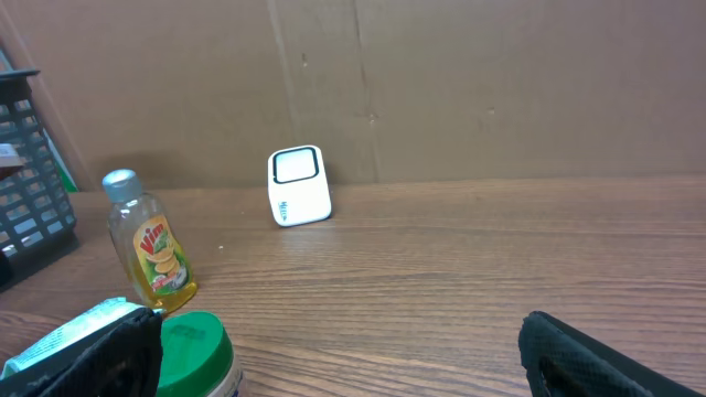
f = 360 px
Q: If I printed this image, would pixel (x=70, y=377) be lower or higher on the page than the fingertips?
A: Lower
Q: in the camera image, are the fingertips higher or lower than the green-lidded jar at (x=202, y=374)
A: Higher
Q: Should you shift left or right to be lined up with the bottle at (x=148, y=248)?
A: Left
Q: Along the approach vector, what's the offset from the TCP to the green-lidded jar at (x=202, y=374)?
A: 8.6 cm
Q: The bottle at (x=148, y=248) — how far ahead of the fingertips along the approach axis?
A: 24.8 cm
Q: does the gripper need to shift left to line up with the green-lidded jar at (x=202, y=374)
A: Yes
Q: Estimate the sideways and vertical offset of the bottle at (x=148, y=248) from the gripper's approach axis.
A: 21.6 cm to the left; 13.6 cm down
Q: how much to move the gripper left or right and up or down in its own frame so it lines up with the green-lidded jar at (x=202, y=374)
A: 9.4 cm to the left; 12.5 cm down
